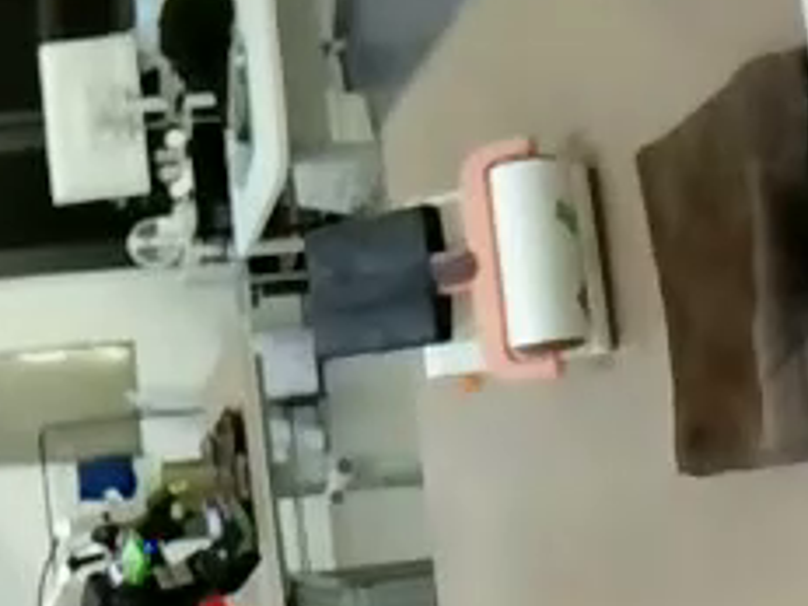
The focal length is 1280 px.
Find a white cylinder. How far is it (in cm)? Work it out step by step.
Location: (536, 208)
Edges: (533, 159), (550, 347)
Size in the image = sqrt((550 - 533)^2 + (347 - 159)^2) = 189 px
Actual size ≈ 10.5 cm
Depth = focal length * actual size / size in the image = 1280 * 10.5 / 189 = 71.1 cm
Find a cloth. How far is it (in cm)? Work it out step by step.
Location: (736, 197)
Edges: (723, 88), (770, 463)
Size in the image = sqrt((770 - 723)^2 + (463 - 88)^2) = 378 px
Actual size ≈ 16.4 cm
Depth = focal length * actual size / size in the image = 1280 * 16.4 / 378 = 55.5 cm
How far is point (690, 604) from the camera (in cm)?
64.1
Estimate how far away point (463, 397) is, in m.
1.03
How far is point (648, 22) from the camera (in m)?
0.62
